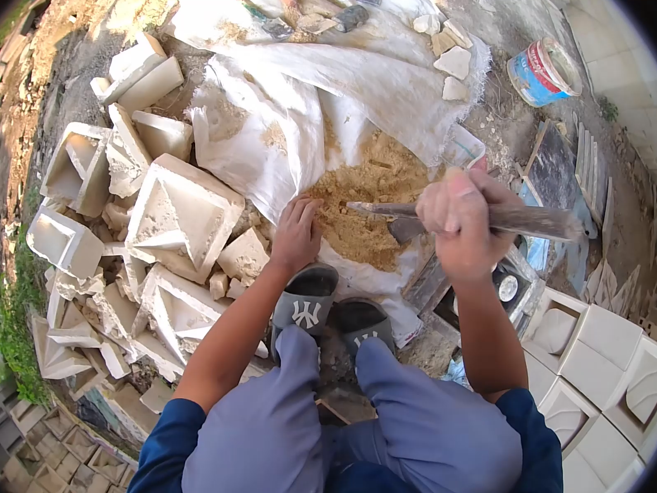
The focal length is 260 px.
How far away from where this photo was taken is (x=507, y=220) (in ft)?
0.424

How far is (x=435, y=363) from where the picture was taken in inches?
24.44

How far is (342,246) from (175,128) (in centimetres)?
43.3

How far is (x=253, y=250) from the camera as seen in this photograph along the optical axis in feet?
1.647

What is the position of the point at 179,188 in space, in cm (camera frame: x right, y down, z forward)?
(-26.4, -10.5, 39.1)

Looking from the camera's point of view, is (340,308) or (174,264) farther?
(340,308)

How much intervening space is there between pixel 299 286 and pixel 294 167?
0.237 m

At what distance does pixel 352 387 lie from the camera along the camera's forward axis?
58.0 centimetres

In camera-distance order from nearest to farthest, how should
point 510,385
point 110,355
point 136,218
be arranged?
point 510,385 → point 136,218 → point 110,355

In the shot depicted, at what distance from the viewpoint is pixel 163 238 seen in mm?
421

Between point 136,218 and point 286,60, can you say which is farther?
point 286,60

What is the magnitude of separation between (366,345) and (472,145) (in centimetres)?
53.6

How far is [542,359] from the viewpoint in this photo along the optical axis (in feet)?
1.646

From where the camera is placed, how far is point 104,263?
1.658 ft

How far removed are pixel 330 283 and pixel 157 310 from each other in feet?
1.255

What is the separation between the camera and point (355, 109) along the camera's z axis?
47.5cm

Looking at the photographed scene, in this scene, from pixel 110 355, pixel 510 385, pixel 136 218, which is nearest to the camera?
pixel 510 385

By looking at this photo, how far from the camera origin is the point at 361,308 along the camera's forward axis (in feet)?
1.784

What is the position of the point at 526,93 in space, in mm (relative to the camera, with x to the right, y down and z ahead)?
(586, -452, 471)

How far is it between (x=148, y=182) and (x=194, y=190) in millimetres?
89

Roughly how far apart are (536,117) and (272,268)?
889 millimetres

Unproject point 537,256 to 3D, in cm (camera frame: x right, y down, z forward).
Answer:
(62.5, 2.4, 56.8)

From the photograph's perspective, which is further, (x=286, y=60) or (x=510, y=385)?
(x=286, y=60)
